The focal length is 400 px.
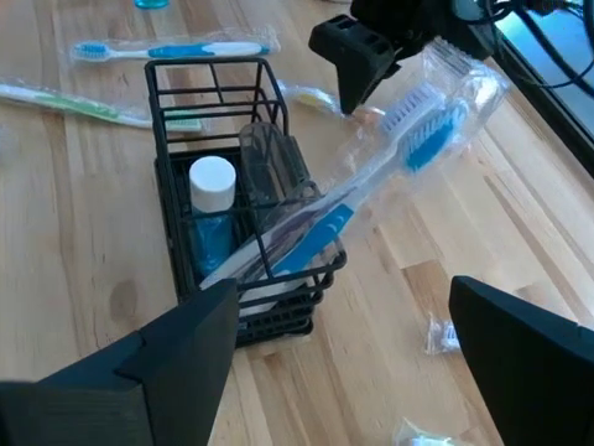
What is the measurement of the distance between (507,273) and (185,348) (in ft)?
1.075

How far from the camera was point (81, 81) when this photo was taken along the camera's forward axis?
13.79 inches

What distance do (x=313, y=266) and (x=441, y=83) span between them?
0.321 feet

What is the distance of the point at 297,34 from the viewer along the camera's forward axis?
17.72 inches

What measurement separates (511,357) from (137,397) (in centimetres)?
6.8

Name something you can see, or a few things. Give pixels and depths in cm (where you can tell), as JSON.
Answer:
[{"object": "wrapped blue toothbrush", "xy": [374, 175]}, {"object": "white cap", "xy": [209, 205], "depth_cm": 20.1}]

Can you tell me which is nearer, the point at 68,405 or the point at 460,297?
the point at 68,405

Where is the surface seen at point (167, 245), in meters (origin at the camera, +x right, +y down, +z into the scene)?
(-0.090, 0.016, 0.285)

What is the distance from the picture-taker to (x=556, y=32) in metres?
2.374

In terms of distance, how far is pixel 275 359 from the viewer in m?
0.259

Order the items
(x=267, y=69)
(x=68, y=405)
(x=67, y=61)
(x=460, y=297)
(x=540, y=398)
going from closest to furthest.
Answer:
(x=68, y=405)
(x=540, y=398)
(x=460, y=297)
(x=267, y=69)
(x=67, y=61)

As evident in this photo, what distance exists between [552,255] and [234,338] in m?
0.351

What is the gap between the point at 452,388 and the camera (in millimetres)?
271

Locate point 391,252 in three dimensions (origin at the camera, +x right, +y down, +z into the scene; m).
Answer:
(0.076, 0.023, 0.321)

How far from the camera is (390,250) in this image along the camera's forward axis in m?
0.321

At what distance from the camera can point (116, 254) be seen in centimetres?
27.6

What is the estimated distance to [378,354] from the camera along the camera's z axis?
0.899 feet

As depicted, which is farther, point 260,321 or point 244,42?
point 244,42
